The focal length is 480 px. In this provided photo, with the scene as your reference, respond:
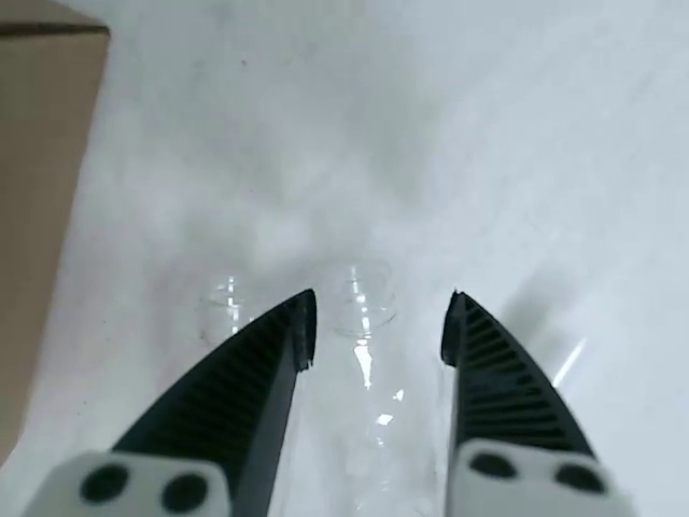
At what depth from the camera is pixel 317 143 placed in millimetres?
138

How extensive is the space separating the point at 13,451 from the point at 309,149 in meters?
0.16

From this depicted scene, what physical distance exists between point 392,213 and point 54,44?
0.304 ft

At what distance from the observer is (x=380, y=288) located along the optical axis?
0.508ft

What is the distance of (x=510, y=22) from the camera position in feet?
0.42

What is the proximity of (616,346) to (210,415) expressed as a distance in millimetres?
142

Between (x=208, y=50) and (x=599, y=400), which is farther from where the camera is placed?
(x=599, y=400)

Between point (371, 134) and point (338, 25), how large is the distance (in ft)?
0.10

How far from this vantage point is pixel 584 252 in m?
0.16

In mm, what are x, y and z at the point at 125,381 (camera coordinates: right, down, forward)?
(-78, 42, 167)

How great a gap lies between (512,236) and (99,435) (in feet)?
0.53

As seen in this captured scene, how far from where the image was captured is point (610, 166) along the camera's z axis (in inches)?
5.74

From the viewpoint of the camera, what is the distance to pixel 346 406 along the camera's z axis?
0.17m

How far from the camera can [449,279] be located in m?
0.16

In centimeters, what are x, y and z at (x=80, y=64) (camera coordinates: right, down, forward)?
(-6.5, -4.6, 11.5)

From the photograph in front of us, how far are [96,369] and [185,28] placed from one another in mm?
113

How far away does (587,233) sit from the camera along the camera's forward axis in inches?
6.06

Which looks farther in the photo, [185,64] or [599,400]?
[599,400]

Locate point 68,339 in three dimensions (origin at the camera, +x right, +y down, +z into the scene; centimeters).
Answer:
(-9.4, 2.6, 16.0)

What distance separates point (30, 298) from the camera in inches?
5.46
